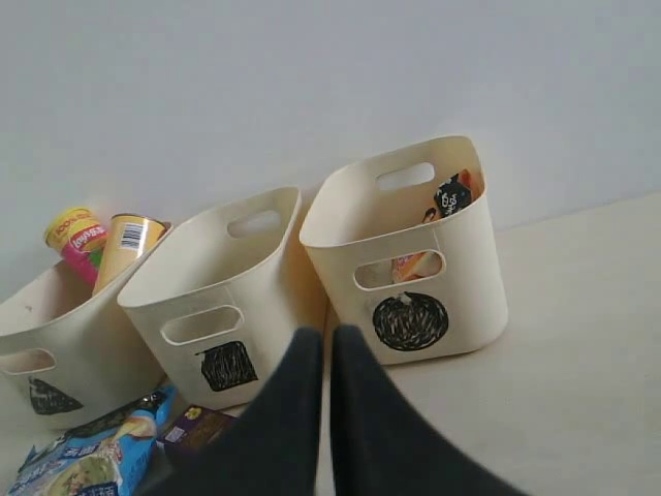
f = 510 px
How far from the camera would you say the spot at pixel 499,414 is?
409 mm
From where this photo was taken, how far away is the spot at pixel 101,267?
625 mm
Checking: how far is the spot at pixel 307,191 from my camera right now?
675 mm
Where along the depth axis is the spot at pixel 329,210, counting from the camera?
599 mm
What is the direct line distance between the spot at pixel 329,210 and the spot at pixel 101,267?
288 mm
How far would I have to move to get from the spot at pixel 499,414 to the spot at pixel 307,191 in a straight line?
369 mm
